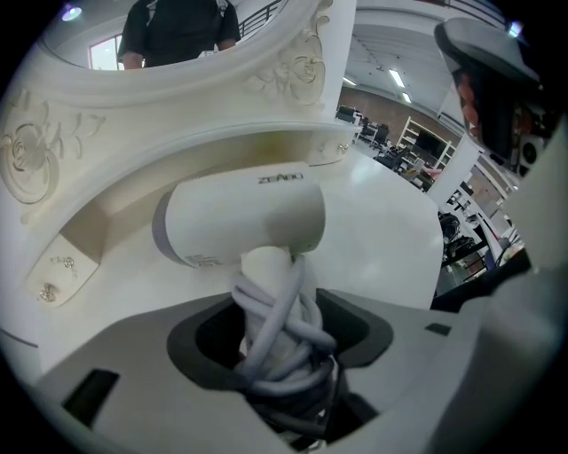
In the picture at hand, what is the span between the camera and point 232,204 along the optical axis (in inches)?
2.63

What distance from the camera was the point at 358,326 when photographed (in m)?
0.059

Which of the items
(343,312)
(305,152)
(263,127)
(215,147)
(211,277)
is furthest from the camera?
(305,152)

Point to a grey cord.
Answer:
(279, 333)

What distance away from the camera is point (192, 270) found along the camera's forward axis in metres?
0.113

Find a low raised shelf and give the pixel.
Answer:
(106, 222)

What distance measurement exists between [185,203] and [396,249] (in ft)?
0.753

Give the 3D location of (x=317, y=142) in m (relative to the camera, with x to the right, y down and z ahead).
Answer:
(0.064, -0.158, 0.224)

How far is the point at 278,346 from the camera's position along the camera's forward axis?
0.066 m

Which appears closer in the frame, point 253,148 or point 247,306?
point 247,306

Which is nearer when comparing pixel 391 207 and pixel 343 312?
pixel 343 312

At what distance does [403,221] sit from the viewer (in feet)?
0.619

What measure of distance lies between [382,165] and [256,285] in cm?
48.7

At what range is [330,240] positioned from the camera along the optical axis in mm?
151

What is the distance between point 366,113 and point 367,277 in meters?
6.183

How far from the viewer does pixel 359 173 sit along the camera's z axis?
278mm

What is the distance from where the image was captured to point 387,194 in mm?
236

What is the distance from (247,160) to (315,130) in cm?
14.7

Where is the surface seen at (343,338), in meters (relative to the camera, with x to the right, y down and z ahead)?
(0.039, 0.073, 0.067)
